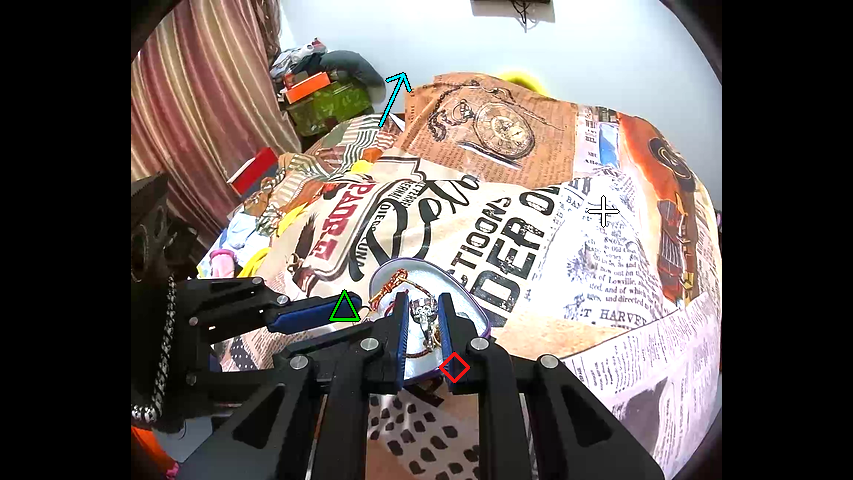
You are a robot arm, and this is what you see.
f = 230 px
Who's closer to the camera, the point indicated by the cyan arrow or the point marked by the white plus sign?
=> the point marked by the white plus sign
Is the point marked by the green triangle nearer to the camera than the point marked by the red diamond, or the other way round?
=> the point marked by the red diamond
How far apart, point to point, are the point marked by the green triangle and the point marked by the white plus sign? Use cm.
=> 27.9 centimetres
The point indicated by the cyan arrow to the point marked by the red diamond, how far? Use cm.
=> 159.4 centimetres
